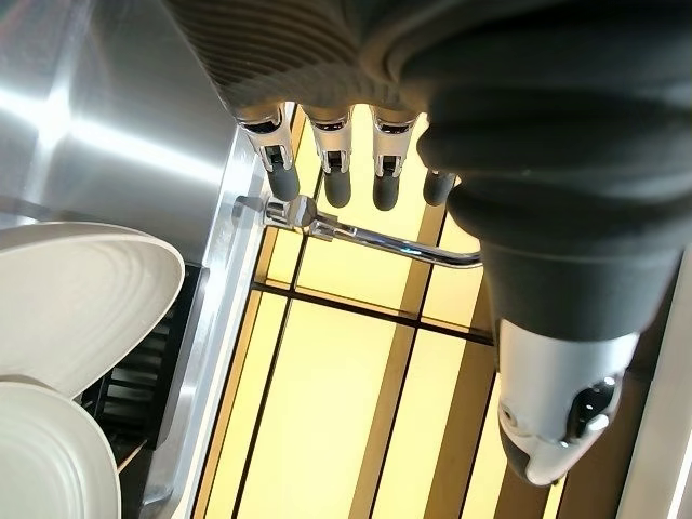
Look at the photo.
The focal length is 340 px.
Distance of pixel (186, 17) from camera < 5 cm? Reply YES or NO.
NO

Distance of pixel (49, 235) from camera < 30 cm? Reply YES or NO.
YES

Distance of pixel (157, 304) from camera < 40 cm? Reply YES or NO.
YES

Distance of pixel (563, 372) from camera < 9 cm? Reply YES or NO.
YES

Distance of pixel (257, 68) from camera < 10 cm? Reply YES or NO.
YES

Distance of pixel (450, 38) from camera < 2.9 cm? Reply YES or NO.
NO

